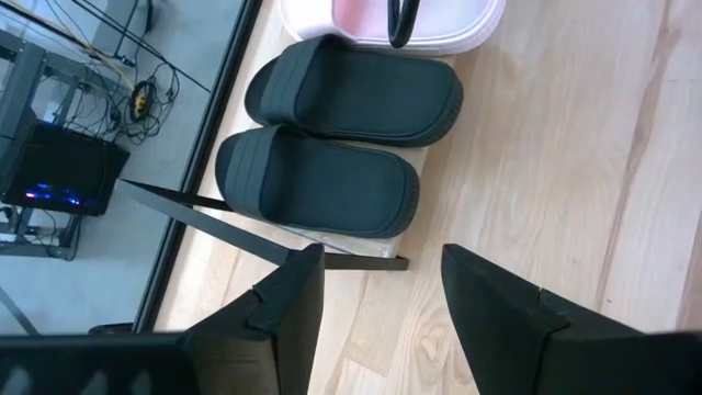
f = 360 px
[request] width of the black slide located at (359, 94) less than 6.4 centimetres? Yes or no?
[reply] no
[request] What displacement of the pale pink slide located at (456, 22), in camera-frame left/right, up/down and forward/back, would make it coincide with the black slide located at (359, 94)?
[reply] left by 8.0 centimetres / down by 5.0 centimetres / forward by 3.3 centimetres
